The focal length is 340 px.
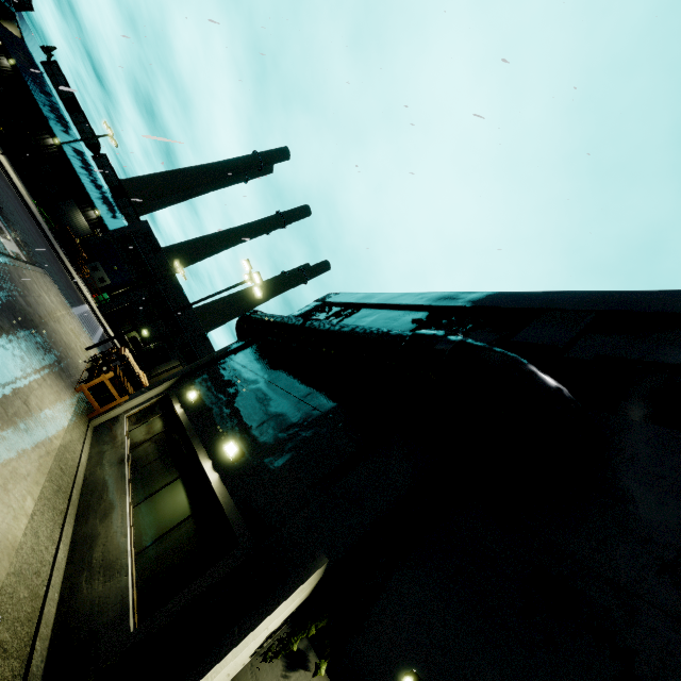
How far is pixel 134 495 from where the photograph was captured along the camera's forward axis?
23.5ft

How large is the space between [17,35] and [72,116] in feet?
29.1

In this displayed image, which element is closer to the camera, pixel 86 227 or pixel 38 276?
pixel 38 276

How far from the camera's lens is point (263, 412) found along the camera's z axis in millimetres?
8320

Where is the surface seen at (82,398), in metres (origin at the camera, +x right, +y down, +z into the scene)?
(-9.58, 2.15, 12.64)

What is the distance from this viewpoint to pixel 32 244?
22438 millimetres

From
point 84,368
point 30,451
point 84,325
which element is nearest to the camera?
point 30,451

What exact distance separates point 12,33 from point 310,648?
66826mm

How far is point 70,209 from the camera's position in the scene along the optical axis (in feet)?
155

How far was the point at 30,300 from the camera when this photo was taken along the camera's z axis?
1273 centimetres

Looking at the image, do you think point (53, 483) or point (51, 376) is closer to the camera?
point (53, 483)

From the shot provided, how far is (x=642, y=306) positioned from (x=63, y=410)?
14.0 meters

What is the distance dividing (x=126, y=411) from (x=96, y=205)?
44.5 meters

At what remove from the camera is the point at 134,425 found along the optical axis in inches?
429

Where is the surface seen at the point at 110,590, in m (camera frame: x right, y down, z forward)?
(-3.31, 3.59, 4.90)

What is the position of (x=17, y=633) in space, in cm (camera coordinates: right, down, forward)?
(-394, 358, 416)

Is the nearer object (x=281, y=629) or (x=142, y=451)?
(x=281, y=629)

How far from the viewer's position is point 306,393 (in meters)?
8.45

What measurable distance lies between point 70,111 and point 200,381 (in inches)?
2349

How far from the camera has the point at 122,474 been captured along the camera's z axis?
7926 mm

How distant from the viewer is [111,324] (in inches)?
1513

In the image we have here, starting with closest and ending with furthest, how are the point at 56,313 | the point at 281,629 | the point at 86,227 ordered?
the point at 281,629
the point at 56,313
the point at 86,227

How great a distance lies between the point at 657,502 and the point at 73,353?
1846 centimetres
